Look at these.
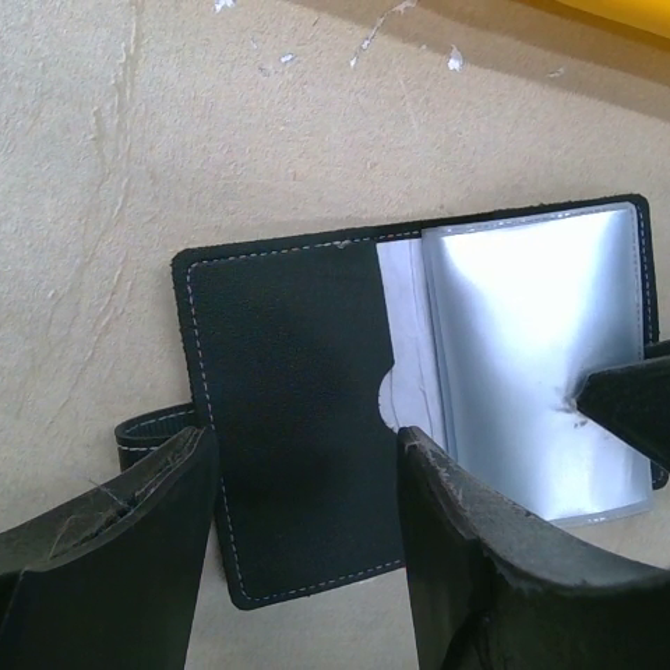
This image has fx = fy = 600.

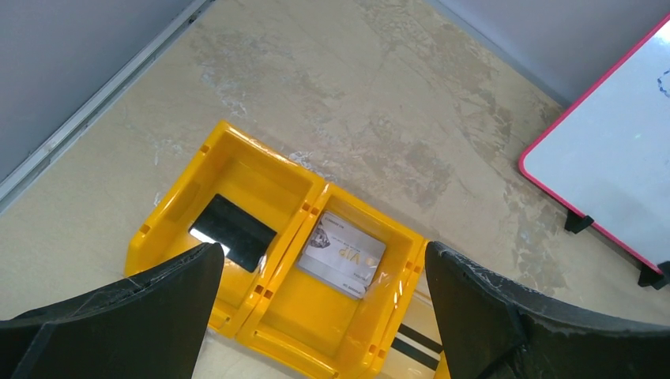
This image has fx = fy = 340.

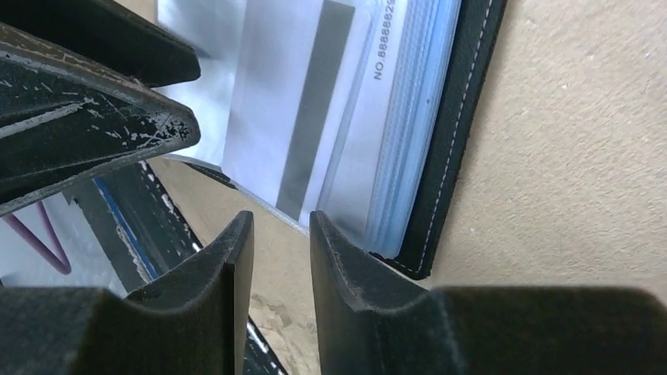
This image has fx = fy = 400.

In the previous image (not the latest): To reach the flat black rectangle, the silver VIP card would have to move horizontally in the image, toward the left.
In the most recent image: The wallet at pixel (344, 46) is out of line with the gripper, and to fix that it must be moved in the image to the left.
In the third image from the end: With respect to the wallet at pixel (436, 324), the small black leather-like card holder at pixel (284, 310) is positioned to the left in the frame.
